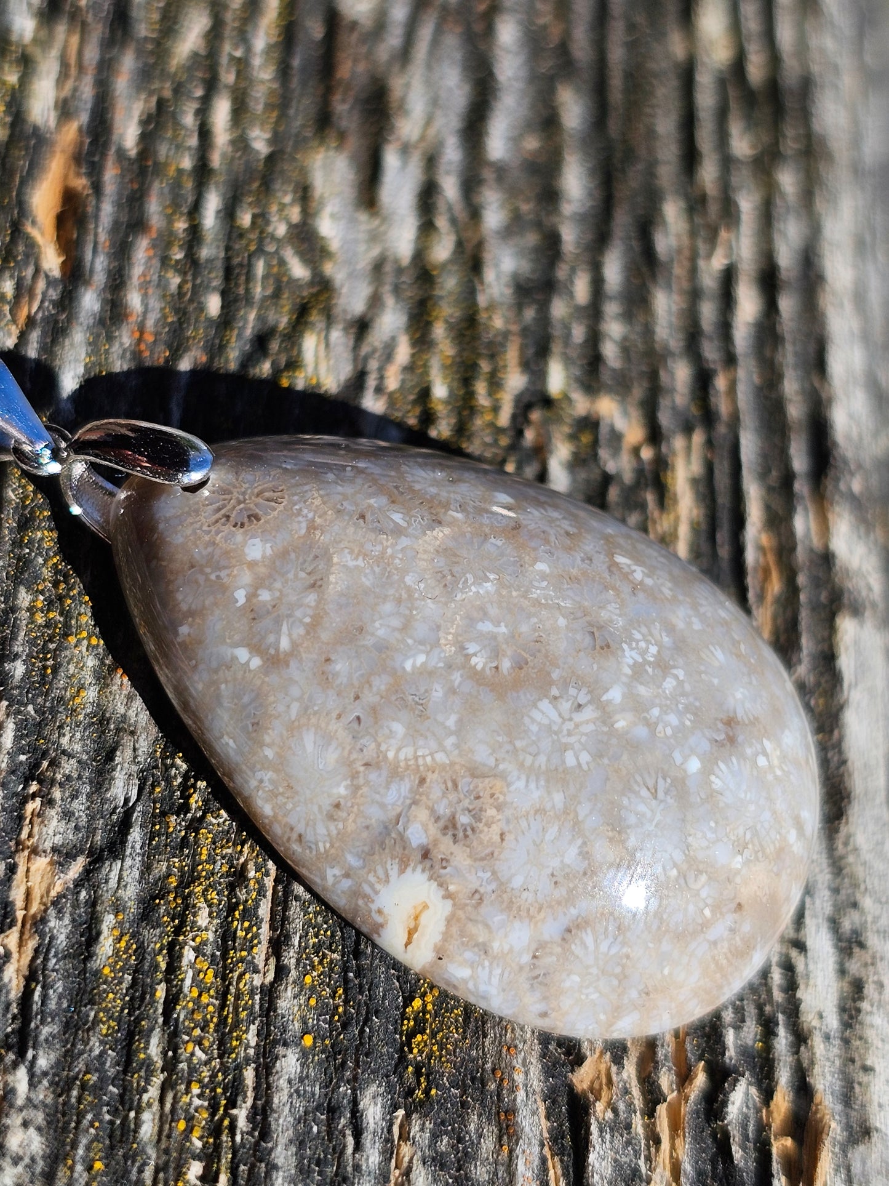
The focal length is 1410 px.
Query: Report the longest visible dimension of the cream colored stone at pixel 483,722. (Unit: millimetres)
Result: 37 millimetres.
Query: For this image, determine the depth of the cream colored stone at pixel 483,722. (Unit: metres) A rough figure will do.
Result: 0.07 metres.
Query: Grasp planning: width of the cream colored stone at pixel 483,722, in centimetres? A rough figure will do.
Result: 2 centimetres.
